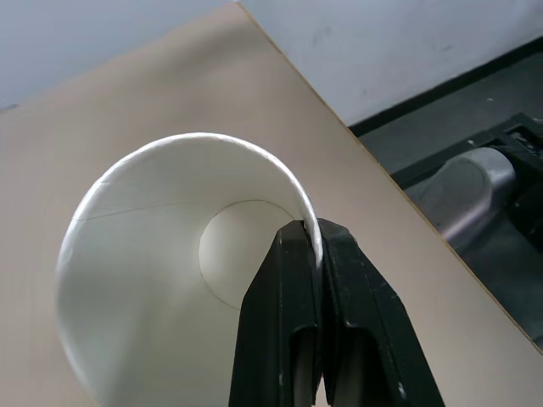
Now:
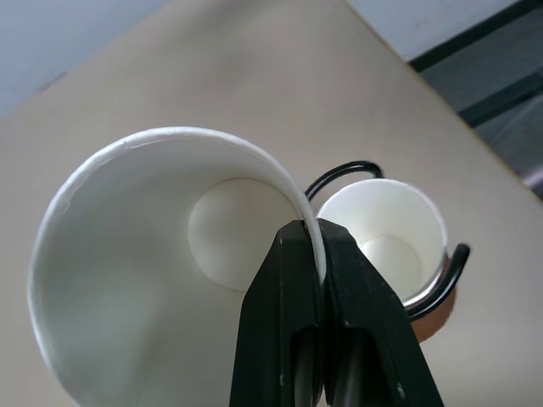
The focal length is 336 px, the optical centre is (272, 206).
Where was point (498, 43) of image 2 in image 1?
[420, 120]
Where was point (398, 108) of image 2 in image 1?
[319, 164]
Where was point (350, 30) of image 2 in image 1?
[283, 95]
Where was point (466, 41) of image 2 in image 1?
[394, 116]
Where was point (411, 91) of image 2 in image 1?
[331, 151]
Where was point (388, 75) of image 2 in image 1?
[312, 135]
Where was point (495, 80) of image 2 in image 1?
[419, 150]
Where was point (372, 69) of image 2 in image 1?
[299, 129]
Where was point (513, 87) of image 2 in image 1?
[433, 157]
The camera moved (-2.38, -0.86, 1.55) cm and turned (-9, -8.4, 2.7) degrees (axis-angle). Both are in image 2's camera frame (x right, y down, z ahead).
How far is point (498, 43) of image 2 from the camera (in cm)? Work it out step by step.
Match in image 1: (420, 120)
Lens distortion: small
Without the rotation = (420, 120) rotated by (9, 8.4, -2.7) degrees = (489, 41)
Disparity in x = 489 − 498 = -9 px, too small to triangulate
Depth ≈ 97.0 cm
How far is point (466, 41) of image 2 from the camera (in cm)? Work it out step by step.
Match in image 1: (394, 116)
Lens distortion: small
Without the rotation = (394, 116) rotated by (9, 8.4, -2.7) degrees = (457, 40)
Disparity in x = 457 − 466 = -9 px, too small to triangulate
Depth ≈ 98.9 cm
